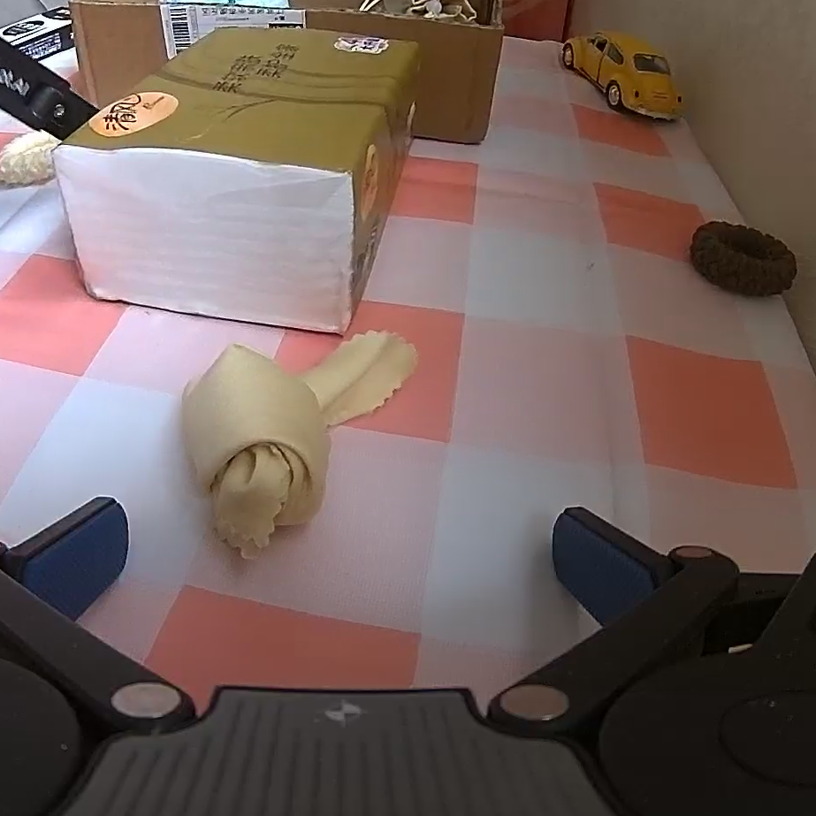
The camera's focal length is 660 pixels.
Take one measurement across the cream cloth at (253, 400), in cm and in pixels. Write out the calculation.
True size ≈ 3.5 cm
Opposite edges: (209, 370), (328, 452)
Size in pixels = √((328 − 209)² + (452 − 370)²) = 145 px
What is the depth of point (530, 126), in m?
0.337
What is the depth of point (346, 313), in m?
0.200
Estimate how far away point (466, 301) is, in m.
0.222
